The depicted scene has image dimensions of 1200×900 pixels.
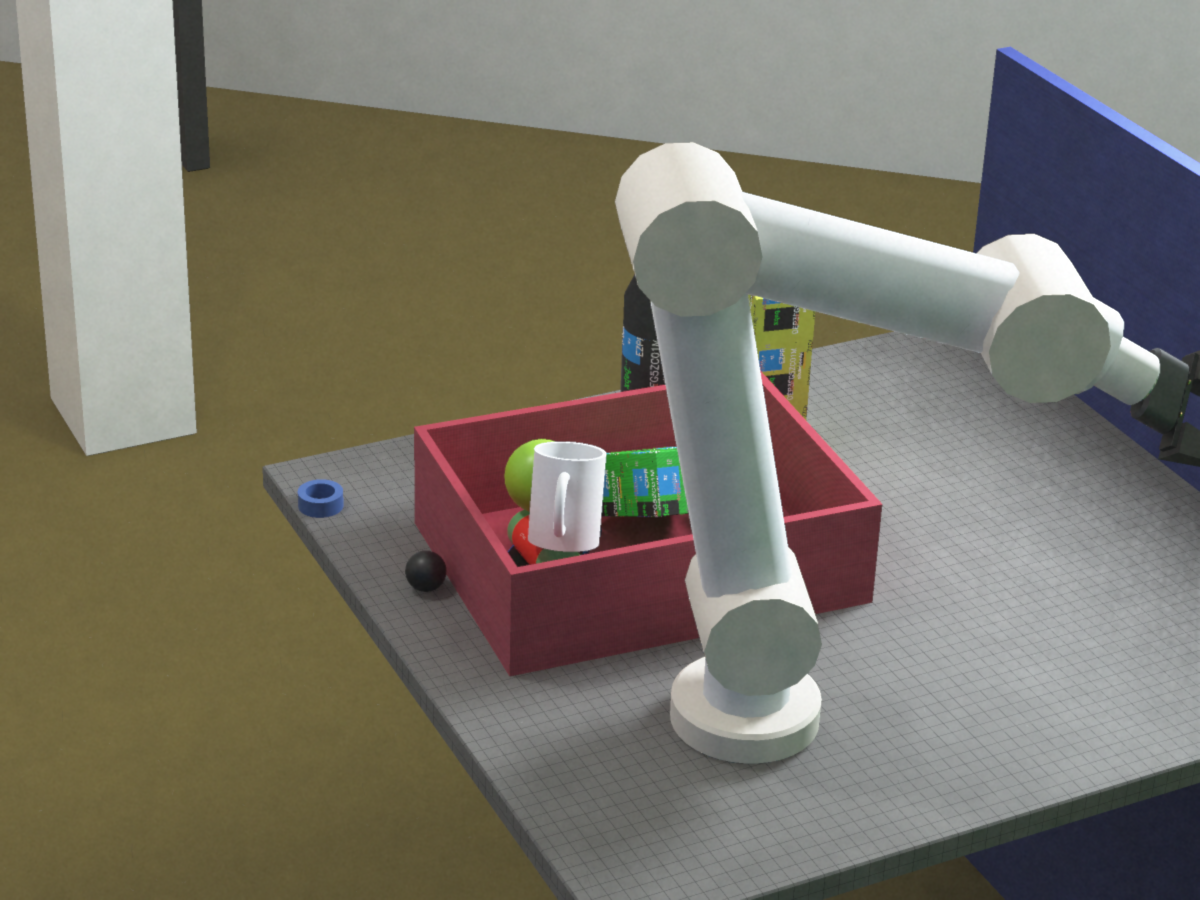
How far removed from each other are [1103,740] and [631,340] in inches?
27.85

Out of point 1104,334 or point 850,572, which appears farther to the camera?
point 850,572

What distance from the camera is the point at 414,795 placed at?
3.624m

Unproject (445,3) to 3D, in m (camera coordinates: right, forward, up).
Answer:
(-0.331, 5.555, 0.958)

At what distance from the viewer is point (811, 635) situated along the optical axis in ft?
7.821

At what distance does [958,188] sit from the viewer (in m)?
5.441

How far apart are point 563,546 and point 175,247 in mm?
1854

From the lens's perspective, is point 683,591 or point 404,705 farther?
point 404,705

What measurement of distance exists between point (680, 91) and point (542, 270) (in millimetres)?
693

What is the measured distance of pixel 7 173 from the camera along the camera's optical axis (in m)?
5.361

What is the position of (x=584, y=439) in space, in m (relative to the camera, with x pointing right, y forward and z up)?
(-0.017, 2.807, 0.011)

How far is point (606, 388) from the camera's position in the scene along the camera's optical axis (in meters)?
4.650

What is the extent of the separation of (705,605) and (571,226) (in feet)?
9.489

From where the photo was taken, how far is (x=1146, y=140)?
2.861 meters

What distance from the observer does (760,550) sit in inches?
92.67

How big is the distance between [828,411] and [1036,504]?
29.2cm

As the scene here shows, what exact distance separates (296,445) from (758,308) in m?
1.767

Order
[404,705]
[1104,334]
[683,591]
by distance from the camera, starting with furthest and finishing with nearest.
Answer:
1. [404,705]
2. [683,591]
3. [1104,334]

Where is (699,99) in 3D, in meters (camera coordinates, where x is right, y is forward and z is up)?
(0.212, 5.526, 0.748)

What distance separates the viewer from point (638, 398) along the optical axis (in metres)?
2.807

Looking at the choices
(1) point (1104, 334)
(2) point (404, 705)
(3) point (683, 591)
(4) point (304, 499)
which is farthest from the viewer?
(2) point (404, 705)

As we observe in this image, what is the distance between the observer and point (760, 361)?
286.0 centimetres
